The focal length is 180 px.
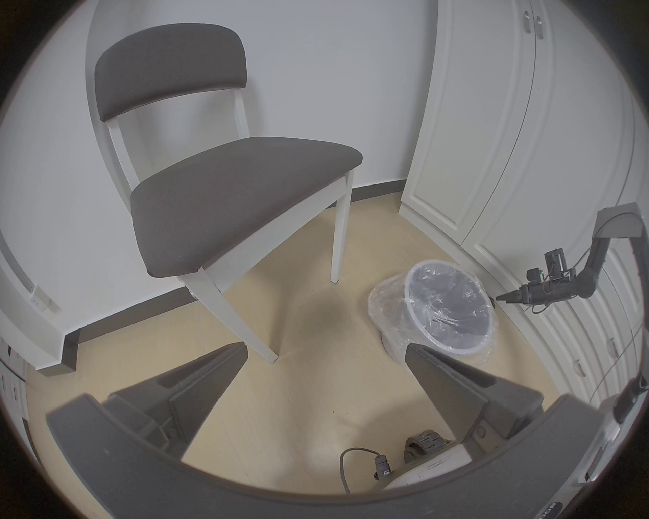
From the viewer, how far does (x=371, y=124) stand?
27.79 inches

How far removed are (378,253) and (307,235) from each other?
0.329 meters

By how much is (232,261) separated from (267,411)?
422 mm

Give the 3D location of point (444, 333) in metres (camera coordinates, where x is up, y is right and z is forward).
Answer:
(-0.140, 0.229, 0.276)

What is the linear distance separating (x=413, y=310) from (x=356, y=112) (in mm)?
826

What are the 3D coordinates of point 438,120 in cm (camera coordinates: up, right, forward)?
(57.2, 46.8, 51.1)

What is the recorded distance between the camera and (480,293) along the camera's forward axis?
0.326 metres

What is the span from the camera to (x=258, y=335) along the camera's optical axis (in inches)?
19.27

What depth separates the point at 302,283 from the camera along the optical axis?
0.620 meters

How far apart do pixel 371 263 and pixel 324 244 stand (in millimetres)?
218

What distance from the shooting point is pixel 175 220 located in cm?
14.4

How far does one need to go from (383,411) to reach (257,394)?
1.099 feet

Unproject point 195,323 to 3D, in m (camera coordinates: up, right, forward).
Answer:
(-0.217, -0.439, 0.492)

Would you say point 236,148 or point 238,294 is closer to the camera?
point 236,148

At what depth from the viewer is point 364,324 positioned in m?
0.525

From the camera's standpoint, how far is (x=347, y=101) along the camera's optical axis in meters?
0.581

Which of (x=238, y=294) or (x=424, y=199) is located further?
(x=424, y=199)

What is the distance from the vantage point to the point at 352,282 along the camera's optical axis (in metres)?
0.632

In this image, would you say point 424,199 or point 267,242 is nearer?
point 267,242

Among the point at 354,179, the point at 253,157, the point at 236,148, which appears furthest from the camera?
the point at 354,179

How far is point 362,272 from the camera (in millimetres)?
663

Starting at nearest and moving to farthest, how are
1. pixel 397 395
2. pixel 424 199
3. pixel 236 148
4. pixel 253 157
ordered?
pixel 253 157
pixel 236 148
pixel 397 395
pixel 424 199

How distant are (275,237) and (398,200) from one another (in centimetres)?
106.5
